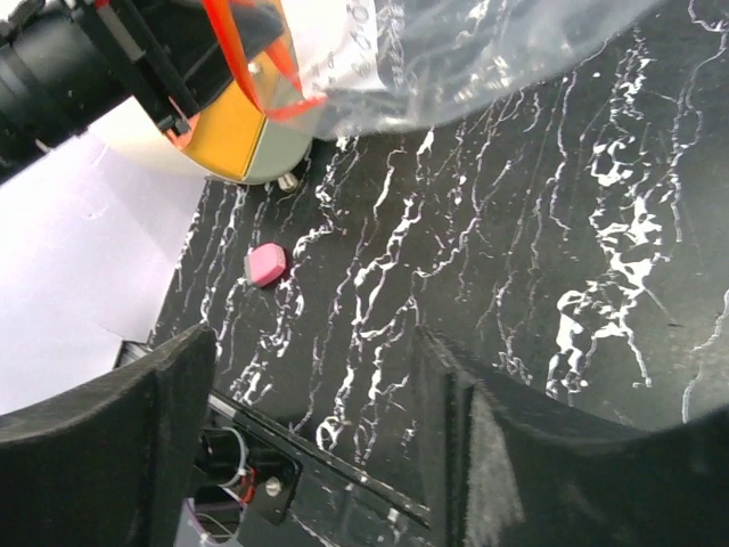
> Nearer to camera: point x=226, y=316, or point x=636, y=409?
point x=636, y=409
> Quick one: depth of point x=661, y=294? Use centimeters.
37.4 cm
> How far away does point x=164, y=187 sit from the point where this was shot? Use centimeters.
75.6 cm
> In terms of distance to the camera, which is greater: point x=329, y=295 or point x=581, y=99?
point x=329, y=295
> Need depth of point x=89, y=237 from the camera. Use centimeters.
68.4 cm
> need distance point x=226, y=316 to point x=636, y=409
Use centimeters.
47.7 cm
